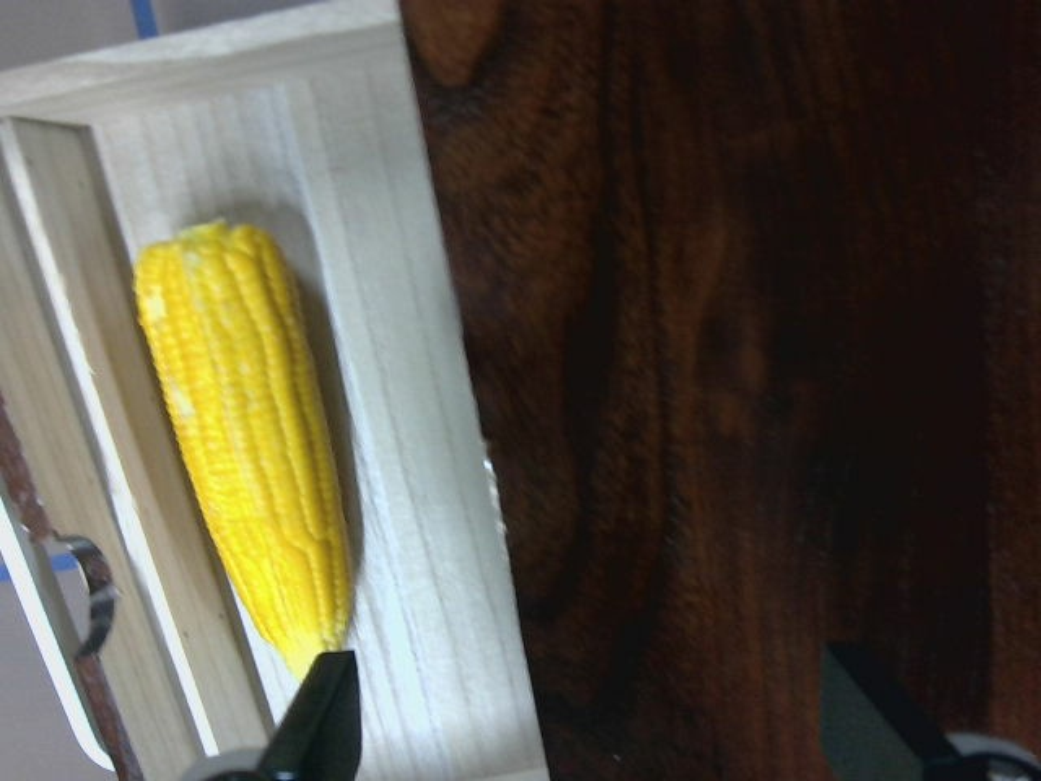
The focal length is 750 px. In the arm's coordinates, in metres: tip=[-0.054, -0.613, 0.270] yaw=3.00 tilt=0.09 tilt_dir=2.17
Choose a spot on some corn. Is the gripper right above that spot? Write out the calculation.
Corn: pixel (215, 288)
Spot straight below the gripper: (555, 550)
Gap right in the picture ~ -0.105 m
Gap up in the picture ~ 0.078 m
Picture right, in the arm's axes = (cos(yaw), sin(yaw)) = (cos(3.00), sin(3.00)) = (-0.990, 0.141)
Picture up, in the arm's axes = (-sin(yaw), cos(yaw)) = (-0.141, -0.990)
Move = gap right * picture right + gap up * picture up = -0.105 * (-0.990, 0.141) + 0.078 * (-0.141, -0.990) = (0.093, -0.092) m
Target = tip + move = (-0.054, -0.613) + (0.093, -0.092) = (0.039, -0.705) m
Length of the move = sqrt(0.093**2 + (-0.092)**2) = 0.131 m
Lined up (within 0.02 m)? 0.131 >= 0.02, so no
